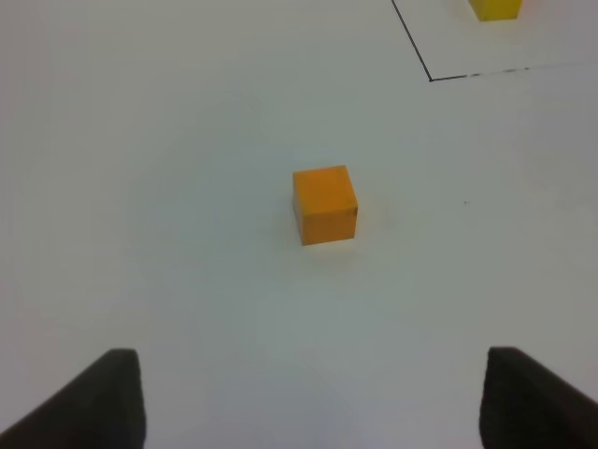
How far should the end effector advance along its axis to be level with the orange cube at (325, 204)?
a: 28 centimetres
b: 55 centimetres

a

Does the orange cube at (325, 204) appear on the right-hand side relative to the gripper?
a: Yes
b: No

a

